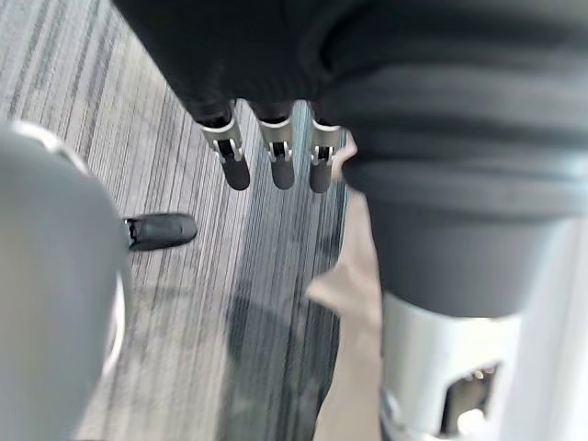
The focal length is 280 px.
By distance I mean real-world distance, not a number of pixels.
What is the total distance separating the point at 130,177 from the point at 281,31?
0.52 metres

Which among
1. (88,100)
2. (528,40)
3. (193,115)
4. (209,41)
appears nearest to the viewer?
(528,40)

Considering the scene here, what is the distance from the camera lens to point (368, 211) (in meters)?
0.06

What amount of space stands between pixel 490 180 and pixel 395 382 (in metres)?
0.06

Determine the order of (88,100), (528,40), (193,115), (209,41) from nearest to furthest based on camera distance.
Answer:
(528,40) → (209,41) → (193,115) → (88,100)

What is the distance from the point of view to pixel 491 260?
2.12 inches

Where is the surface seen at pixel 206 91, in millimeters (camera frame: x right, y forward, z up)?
(-30, 88, 43)

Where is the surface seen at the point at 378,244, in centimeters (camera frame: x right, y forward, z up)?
(1.8, 6.5, -0.4)

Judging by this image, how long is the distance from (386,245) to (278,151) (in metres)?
0.11

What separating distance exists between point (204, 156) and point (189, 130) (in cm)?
5.3

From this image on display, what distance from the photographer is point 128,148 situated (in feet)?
1.57

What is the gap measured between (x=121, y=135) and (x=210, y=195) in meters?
0.17

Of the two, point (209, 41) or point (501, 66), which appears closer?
point (501, 66)

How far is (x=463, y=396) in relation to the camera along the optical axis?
72 millimetres

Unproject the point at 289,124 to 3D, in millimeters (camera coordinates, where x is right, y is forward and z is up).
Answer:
(-7, 140, 52)

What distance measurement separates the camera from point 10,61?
16.34 inches

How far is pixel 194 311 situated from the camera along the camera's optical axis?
0.51m

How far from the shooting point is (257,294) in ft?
1.81

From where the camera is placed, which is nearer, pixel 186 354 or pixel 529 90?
pixel 529 90

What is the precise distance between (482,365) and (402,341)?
19 mm

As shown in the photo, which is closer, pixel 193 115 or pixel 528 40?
pixel 528 40

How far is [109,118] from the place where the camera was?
46.9 centimetres

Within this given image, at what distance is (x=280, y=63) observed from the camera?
0.07 meters
